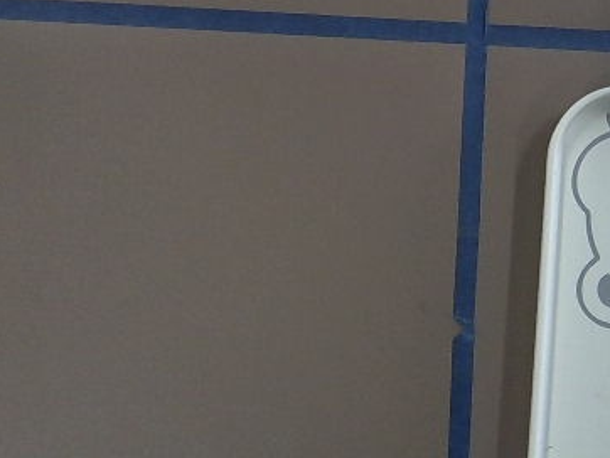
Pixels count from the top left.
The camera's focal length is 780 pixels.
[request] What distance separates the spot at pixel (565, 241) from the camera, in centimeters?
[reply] 35.2 centimeters
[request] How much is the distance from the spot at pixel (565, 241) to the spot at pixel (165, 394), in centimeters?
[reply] 19.5 centimeters
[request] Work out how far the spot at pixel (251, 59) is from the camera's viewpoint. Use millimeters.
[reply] 357 millimeters
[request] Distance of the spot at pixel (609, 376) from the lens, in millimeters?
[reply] 353 millimeters
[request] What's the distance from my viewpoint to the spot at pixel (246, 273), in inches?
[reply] 14.2 inches
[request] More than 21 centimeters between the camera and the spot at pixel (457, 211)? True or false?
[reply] True
